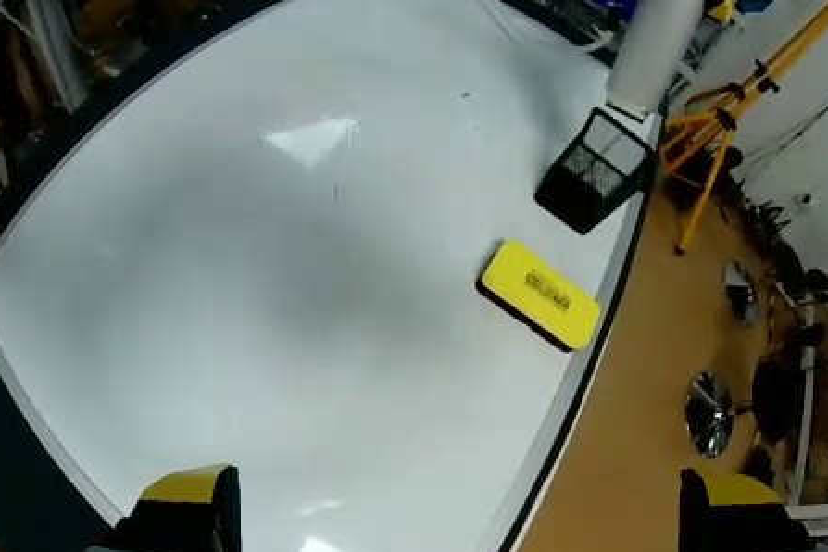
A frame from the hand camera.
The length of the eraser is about 11 cm.
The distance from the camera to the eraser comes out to 33 cm.
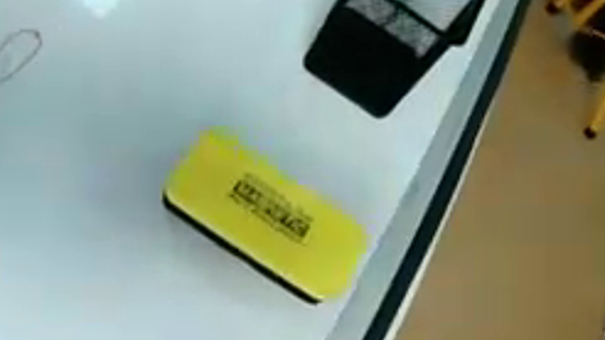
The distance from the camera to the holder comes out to 29 cm.
